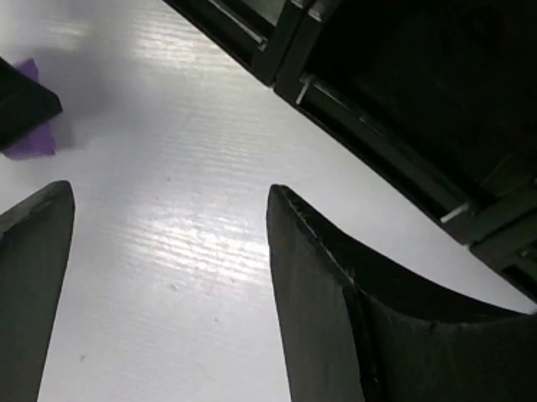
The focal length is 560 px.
Would telling the robot to swing its gripper leftward in the camera frame send it away from it or toward it, with respect to the purple lego near 37,145?
toward it
If this photo were mirrored horizontally, on which side of the gripper would the purple lego near 37,145 appear, left or right?
right
